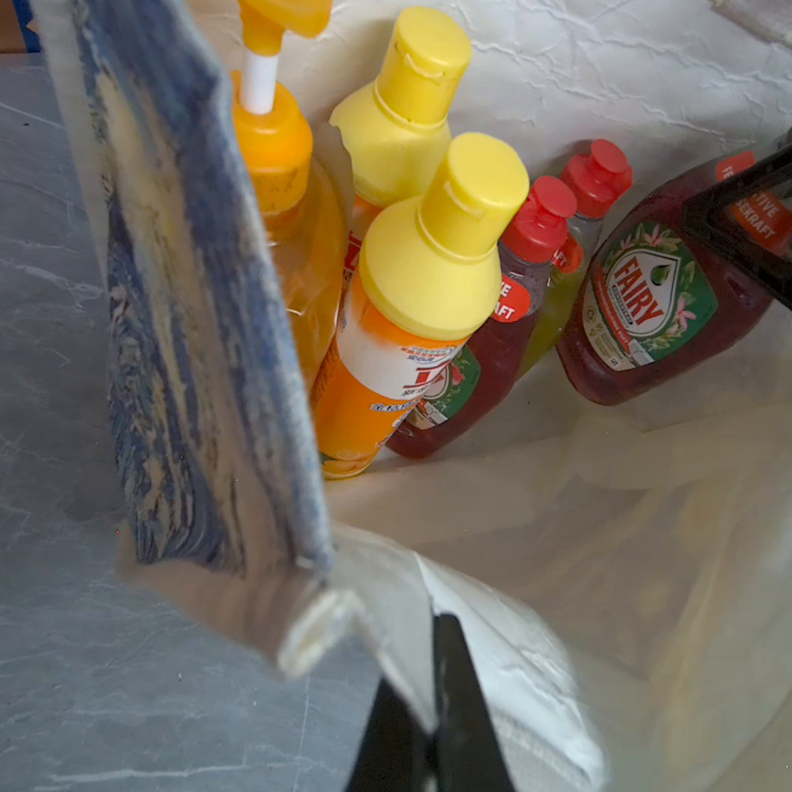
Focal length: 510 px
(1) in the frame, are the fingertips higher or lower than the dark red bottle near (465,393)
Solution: lower
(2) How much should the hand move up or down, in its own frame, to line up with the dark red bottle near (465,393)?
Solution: down by 5.9 centimeters
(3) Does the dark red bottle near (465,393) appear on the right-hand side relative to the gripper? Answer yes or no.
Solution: yes
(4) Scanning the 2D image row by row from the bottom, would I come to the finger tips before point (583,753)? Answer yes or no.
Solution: no
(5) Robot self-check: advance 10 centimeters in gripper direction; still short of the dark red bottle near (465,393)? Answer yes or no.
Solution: yes
